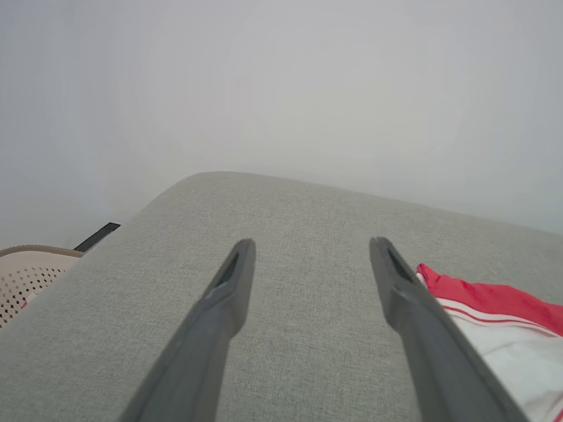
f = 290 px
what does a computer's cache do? It keeps frequently used data close at hand so it can be accessed faster.
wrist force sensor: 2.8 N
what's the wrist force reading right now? 2.8 N
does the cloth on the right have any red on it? Yes, it has a red section along its top.
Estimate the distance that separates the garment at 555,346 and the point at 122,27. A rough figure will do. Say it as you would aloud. eighty-five centimetres
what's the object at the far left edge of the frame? It's a beige basket-like container with small holes in its side, only partly in view.
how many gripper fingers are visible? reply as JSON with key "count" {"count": 2}
